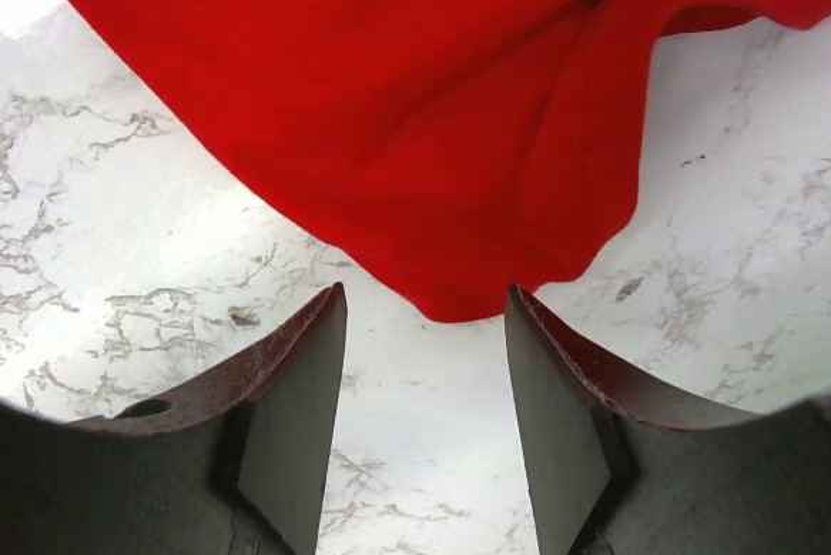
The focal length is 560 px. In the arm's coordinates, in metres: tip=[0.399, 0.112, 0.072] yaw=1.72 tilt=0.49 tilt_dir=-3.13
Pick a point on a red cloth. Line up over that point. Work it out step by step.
Red cloth: at (412, 62)
Going straight down, the gripper lands at: (415, 247)
Gap right in the image: about 0.000 m
Gap up in the image: about 0.060 m
Image right, in the arm's axes = (cos(yaw), sin(yaw)) = (cos(1.72), sin(1.72)) = (-0.149, 0.989)
Image up, in the arm's axes = (-sin(yaw), cos(yaw)) = (-0.989, -0.149)
Move = gap right * image right + gap up * image up = 0.000 * (-0.149, 0.989) + 0.060 * (-0.989, -0.149) = (-0.059, -0.009) m
Goal = tip + move = (0.399, 0.112) + (-0.059, -0.009) = (0.340, 0.103) m
Distance to move = sqrt((-0.059)^2 + (-0.009)^2) = 0.060 m
Already lined up (within 0.02 m)? 0.060 >= 0.02, so no
